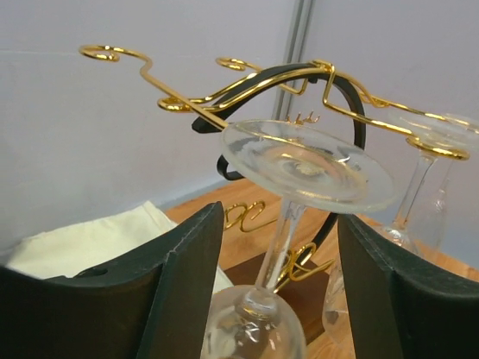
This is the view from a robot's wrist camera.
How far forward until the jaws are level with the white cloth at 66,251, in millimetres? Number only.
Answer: 96
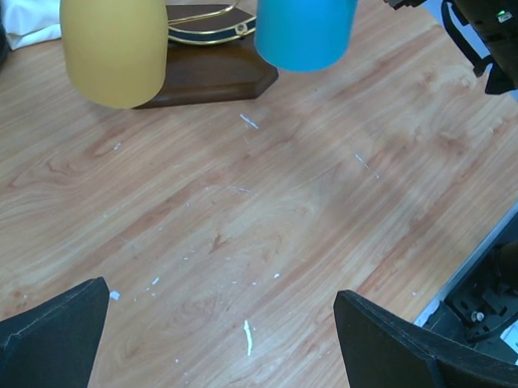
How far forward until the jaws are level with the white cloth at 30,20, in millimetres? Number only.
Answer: 366
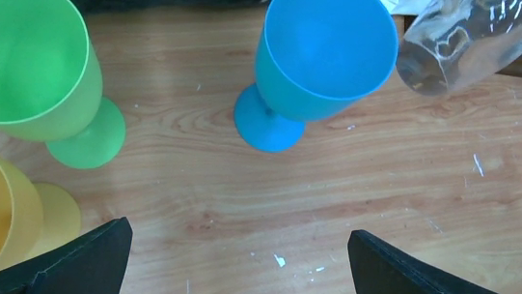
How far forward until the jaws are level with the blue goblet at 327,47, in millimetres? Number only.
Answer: 176
